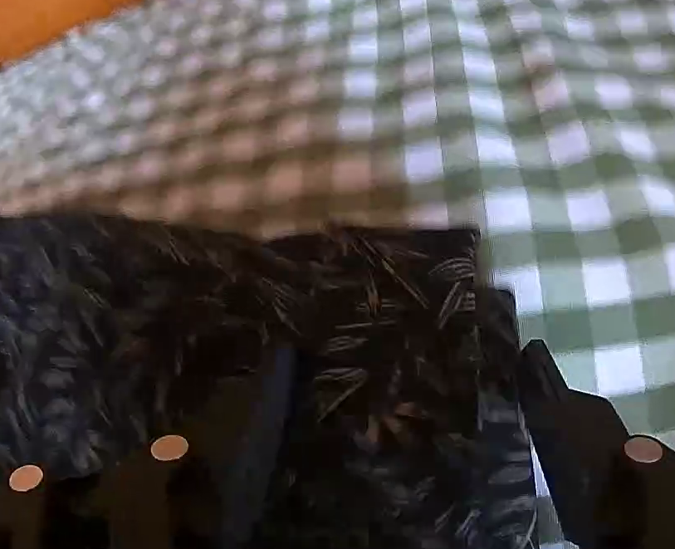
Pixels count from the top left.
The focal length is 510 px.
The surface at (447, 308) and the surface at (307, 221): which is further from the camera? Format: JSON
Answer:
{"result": "surface at (307, 221)"}
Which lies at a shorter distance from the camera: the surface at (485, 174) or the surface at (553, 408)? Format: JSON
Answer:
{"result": "surface at (553, 408)"}
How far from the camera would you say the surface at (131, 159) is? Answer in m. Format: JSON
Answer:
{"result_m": 0.266}
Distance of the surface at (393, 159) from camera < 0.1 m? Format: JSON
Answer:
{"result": false}
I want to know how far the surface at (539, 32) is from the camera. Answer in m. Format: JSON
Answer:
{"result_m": 0.212}
